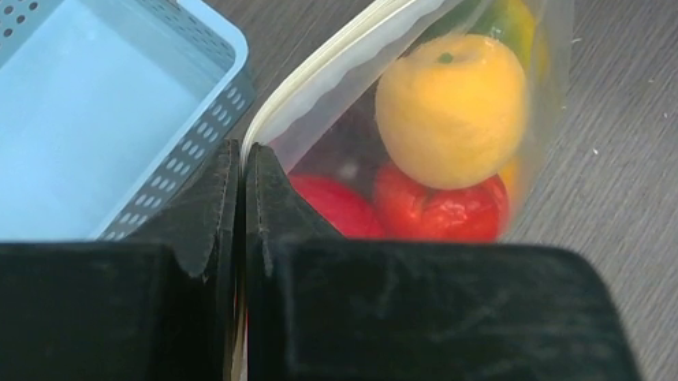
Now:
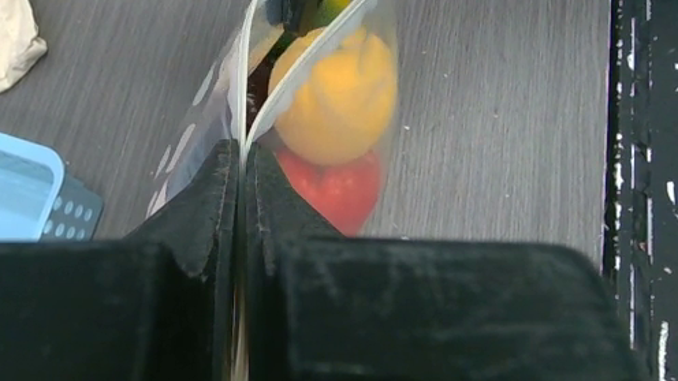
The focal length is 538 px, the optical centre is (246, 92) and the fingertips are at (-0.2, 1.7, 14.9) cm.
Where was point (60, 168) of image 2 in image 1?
[244, 53]
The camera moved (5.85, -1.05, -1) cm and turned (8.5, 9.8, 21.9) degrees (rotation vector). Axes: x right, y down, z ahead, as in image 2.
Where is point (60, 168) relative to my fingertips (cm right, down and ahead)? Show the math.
In image 1: (244, 53)
Lens distortion: small
With the camera's turn undone = (244, 53) rotated by (-8.5, -9.8, -21.9) degrees = (154, 153)
Disparity in x = 154 - 60 = 94 px
Pixels from centre = 154 - 246 = -92 px
Depth = (focal length * move right - pixels from centre * move ahead) / disparity = (538 * 5.85 - (-92) * (-1)) / 94 = (3147.3 - 92) / 94 = 3055.3 / 94 = 32.5 cm
Right of the camera = (x - centre x) * depth / focal length = (60 - 246) * 32.5 / 538 = -11.2 cm
Down from the camera = (y - centre y) * depth / focal length = (168 - 92) * 32.5 / 538 = 4.6 cm
From the fingertips = (right, down, depth) - fingertips = (-11.2, 4.6, 32.5) - (-0.2, 1.7, 14.9) = (-11.0, 2.9, 17.6) cm
Would the fingertips close on that exact spot? no
